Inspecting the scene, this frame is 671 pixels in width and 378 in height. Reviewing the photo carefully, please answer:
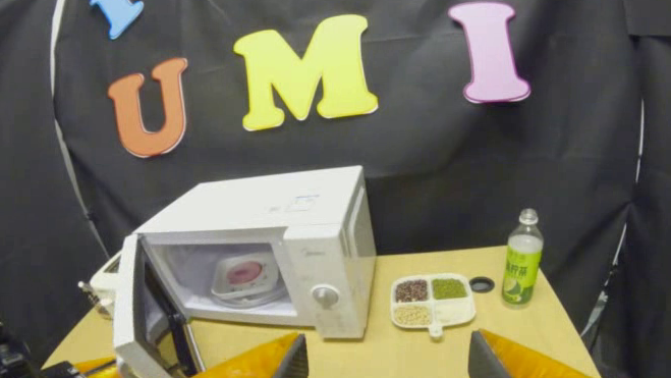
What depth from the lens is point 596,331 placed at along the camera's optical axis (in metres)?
0.885

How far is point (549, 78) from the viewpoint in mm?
644

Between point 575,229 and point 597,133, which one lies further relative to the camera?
point 575,229

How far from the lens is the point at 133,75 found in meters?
0.814

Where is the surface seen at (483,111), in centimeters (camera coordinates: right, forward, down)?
(35.6, 71.8, -22.4)

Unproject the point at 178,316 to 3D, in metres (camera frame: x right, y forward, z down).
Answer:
(-0.346, 0.584, 0.295)

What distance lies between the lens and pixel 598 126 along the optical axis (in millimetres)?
639

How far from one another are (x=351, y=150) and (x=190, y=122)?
473 millimetres

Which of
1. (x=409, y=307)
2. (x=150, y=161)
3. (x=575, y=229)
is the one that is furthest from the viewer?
(x=150, y=161)

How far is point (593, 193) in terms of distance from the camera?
0.702 meters

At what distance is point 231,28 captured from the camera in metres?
0.773

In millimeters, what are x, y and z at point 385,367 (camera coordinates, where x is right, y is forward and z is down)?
(72, 442, 324)

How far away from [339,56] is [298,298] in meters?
0.650

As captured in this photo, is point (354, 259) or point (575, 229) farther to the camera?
point (575, 229)

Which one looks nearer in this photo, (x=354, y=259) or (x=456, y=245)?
(x=354, y=259)

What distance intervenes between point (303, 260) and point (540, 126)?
2.235ft

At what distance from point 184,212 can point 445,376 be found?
59.0 cm

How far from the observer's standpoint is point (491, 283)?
0.588m

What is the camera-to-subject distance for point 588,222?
0.735 meters

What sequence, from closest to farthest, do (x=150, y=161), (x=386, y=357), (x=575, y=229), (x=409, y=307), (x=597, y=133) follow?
(x=386, y=357) → (x=409, y=307) → (x=597, y=133) → (x=575, y=229) → (x=150, y=161)

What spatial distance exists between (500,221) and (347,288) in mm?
553

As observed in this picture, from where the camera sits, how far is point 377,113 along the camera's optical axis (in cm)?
79.4

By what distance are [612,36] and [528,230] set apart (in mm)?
704
